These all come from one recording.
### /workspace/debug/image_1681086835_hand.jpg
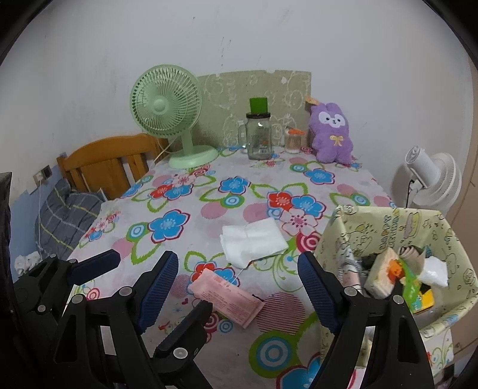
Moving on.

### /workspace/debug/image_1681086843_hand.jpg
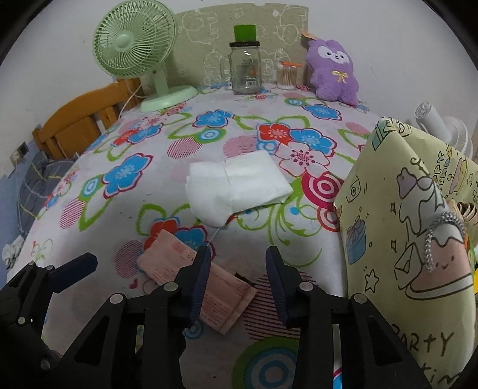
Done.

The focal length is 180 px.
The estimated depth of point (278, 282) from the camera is 8 cm.
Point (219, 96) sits 40 cm from the camera.
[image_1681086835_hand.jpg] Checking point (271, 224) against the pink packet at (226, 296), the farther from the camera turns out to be point (271, 224).
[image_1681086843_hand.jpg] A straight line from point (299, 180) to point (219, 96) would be 34 cm long.
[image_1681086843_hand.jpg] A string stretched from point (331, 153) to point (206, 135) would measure 18 cm.
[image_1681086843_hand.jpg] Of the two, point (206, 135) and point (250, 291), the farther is point (206, 135).
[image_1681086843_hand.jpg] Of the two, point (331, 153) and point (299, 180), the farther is point (331, 153).
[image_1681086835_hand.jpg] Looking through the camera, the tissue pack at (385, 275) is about 12 cm away.
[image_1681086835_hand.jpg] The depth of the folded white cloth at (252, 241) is 25 cm.
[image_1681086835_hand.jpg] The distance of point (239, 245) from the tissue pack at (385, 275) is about 18 cm.
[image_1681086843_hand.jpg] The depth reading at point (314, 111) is 31 cm.
